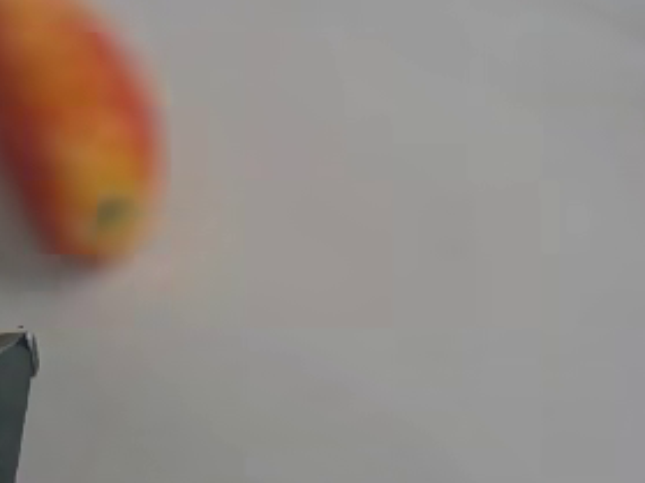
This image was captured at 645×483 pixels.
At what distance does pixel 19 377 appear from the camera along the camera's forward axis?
95 mm

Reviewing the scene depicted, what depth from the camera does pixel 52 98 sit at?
21.2cm

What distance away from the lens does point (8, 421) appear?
0.299ft

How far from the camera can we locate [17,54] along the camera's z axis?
220mm

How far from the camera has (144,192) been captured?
0.212 metres

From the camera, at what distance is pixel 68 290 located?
19.9 centimetres
